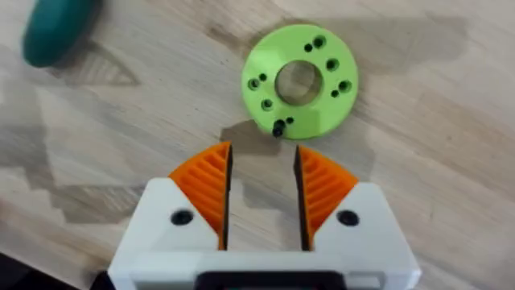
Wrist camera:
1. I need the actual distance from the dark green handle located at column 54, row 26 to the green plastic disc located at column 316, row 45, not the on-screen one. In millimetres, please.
199
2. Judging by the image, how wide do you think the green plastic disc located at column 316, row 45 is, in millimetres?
88
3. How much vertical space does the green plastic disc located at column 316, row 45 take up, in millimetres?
20
